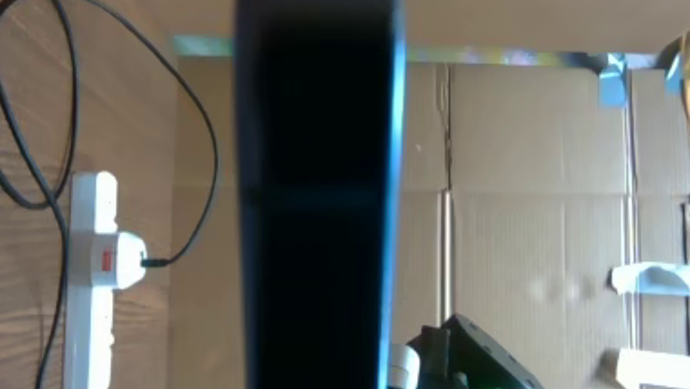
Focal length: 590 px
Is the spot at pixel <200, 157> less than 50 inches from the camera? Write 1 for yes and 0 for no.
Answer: 1
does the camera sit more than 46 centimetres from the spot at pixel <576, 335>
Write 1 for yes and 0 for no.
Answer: 1
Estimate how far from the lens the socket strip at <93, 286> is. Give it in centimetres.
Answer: 51.3 centimetres.
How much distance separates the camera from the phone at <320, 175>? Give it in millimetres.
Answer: 50 millimetres.
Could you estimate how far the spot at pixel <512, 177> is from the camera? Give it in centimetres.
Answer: 96.7 centimetres.
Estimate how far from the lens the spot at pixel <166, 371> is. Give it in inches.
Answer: 35.7 inches.
